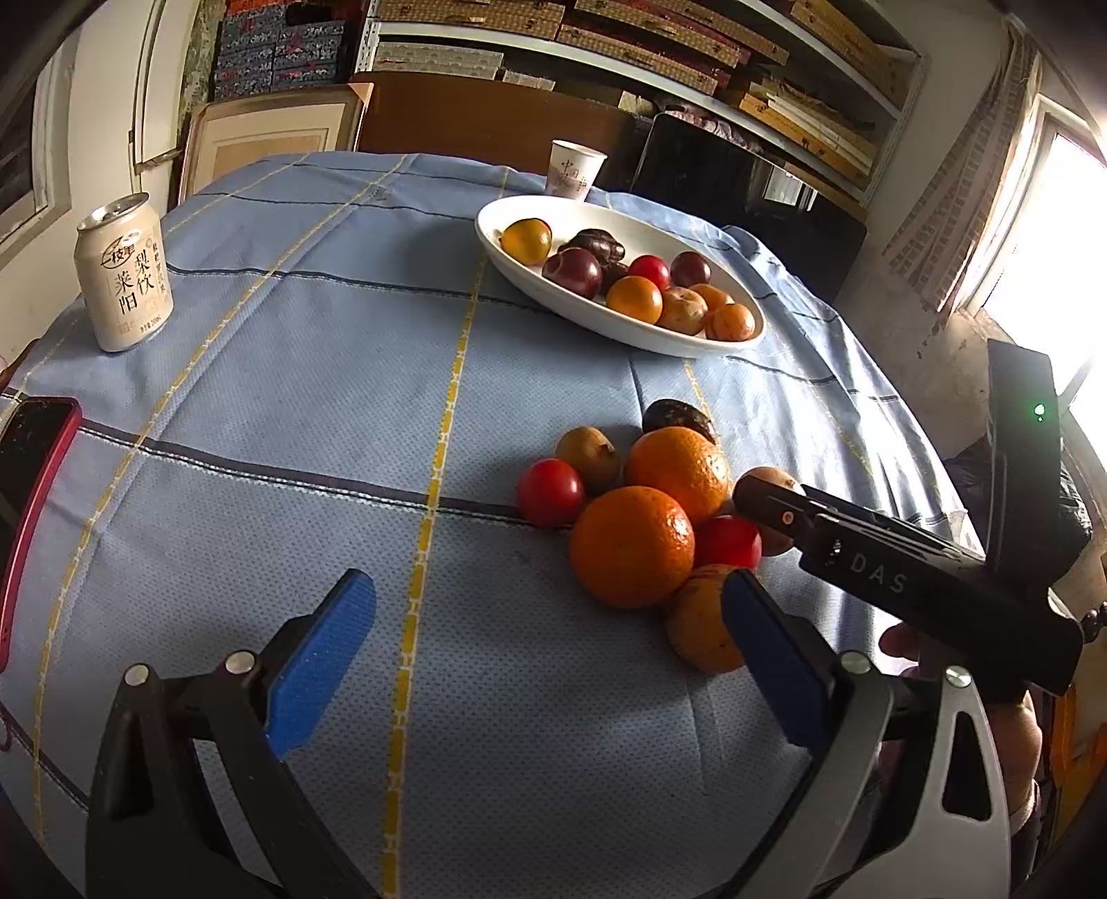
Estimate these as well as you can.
distance the small red tomato @ (551, 488) to the speckled tan-brown round fruit @ (586, 447): 1.1 inches
the small red tomato @ (551, 488) - width: 1.0 inches
the small red tomato @ (551, 488) or the dark wrinkled fruit @ (666, 413) nearer camera: the small red tomato
camera depth of the speckled tan-brown round fruit @ (586, 447): 7.0 inches
